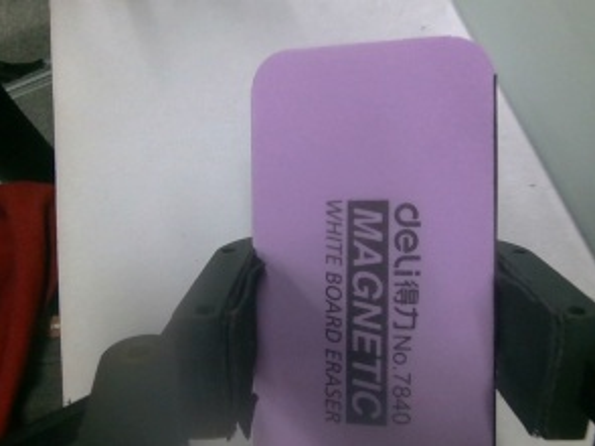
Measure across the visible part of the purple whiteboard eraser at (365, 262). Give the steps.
True size ≈ 4.5 cm
Edge pixels: (266, 262), (492, 262)
Apparent size = 492 - 266 = 226 px
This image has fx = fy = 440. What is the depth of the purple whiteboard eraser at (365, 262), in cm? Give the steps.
Depth = focal length * true size / apparent size = 440 * 4.5 / 226 = 8.8 cm
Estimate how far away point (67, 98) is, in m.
0.207
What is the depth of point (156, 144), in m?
0.189
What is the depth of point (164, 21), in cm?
21.9
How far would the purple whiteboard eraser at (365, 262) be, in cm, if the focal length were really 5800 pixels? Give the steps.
Depth = focal length * true size / apparent size = 5800 * 4.5 / 226 = 115.5 cm
